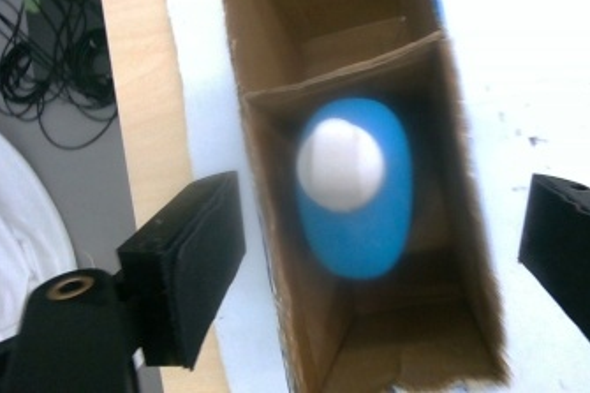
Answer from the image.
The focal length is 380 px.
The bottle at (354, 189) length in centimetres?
around 8.0cm
